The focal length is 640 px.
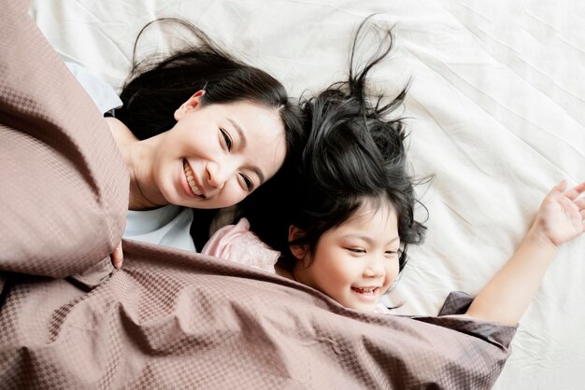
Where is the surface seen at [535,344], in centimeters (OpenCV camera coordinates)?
(44, 27, 116)

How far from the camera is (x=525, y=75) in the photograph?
1.28 meters

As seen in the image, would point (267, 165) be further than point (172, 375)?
Yes

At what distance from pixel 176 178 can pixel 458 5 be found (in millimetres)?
687

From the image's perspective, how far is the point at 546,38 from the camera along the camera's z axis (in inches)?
51.0

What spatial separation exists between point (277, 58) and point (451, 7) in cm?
38

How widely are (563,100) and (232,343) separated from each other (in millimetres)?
825

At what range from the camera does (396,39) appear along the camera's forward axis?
1299mm

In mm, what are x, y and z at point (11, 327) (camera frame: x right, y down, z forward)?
(-329, 155, 754)

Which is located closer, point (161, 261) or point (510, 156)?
point (161, 261)

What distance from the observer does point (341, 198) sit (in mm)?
1130

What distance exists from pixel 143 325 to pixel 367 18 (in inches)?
30.1

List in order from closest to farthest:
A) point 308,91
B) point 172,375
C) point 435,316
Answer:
point 172,375 < point 435,316 < point 308,91

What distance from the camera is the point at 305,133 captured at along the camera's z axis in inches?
47.6

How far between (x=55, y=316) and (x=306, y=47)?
0.73 m

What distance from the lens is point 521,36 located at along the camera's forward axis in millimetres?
1296

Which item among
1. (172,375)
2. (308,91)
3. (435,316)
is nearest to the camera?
(172,375)

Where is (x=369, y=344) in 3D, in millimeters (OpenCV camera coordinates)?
(113, 220, 946)

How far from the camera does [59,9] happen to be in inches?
49.5

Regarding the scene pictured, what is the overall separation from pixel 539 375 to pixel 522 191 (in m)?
0.34

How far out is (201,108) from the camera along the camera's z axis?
1.16 meters

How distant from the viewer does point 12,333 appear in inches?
29.5
